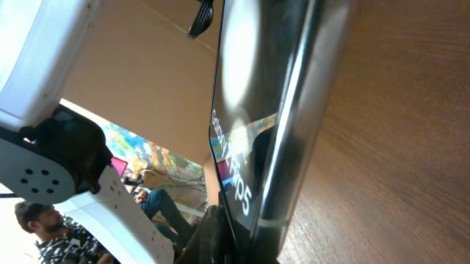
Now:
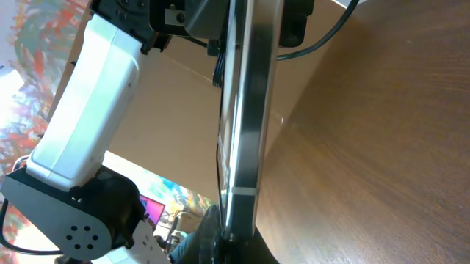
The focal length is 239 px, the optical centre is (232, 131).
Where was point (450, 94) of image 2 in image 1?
[411, 56]
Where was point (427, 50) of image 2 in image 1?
[397, 13]
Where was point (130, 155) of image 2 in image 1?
[91, 105]
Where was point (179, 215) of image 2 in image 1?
[142, 173]
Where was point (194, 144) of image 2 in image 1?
[162, 97]
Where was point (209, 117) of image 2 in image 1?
[179, 70]
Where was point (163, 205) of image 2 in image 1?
[125, 163]
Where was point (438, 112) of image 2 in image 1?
[398, 72]
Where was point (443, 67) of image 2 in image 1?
[409, 30]
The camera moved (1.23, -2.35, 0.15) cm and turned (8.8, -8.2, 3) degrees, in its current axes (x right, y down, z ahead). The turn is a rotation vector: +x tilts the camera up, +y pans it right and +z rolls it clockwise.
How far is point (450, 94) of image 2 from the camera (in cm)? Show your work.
Match in image 1: (411, 56)
Lens distortion: small
With the camera's turn undone = (411, 56) rotated by (-8.8, 8.2, -3) degrees = (458, 77)
Shift in y = 77 - 94 = -17 px
Pixels from centre = 77 - 131 = -54 px
Depth = (focal length * move down - pixels from centre * move ahead) / shift = (239 * (-2.35) - (-54) * 0.15) / (-17) = (-561.65 - (-8.1)) / (-17) = -553.55 / (-17) = 32.6 cm
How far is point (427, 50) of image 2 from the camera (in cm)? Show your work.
Match in image 1: (397, 13)
Lens distortion: small
With the camera's turn undone = (397, 13) rotated by (-8.8, 8.2, -3) degrees = (433, 36)
Shift in y = 36 - 50 = -14 px
Pixels from centre = 36 - 131 = -95 px
Depth = (focal length * move down - pixels from centre * move ahead) / shift = (239 * (-2.35) - (-95) * 0.15) / (-14) = (-561.65 - (-14.25)) / (-14) = -547.4 / (-14) = 39.1 cm
